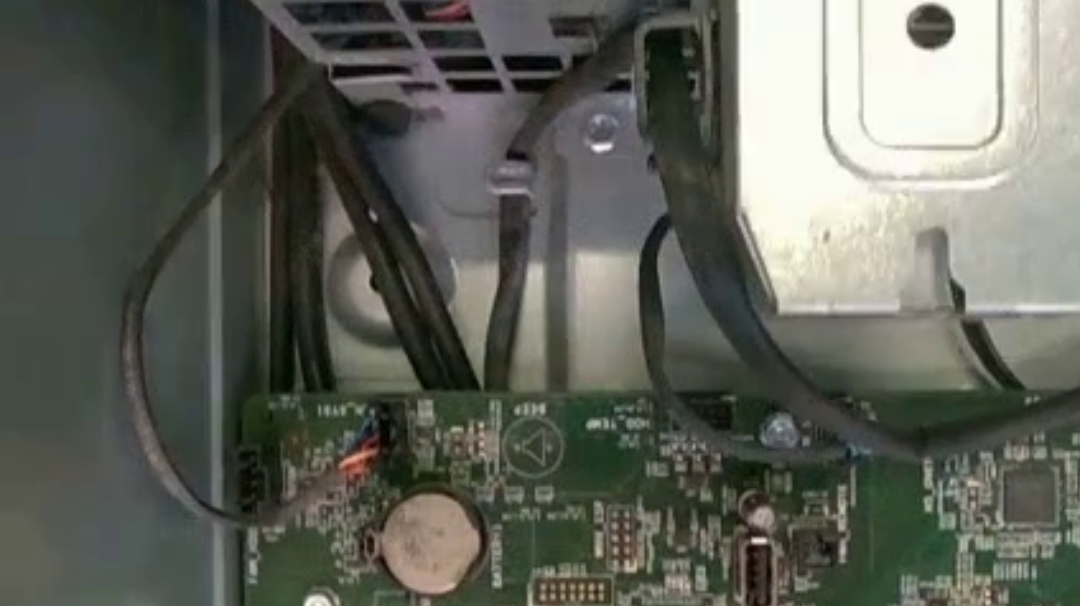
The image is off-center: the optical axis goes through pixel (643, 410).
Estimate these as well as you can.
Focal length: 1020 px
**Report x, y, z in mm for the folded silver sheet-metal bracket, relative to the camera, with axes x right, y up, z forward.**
36, 46, 126

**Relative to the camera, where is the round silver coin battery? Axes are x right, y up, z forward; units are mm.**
-41, -26, 202

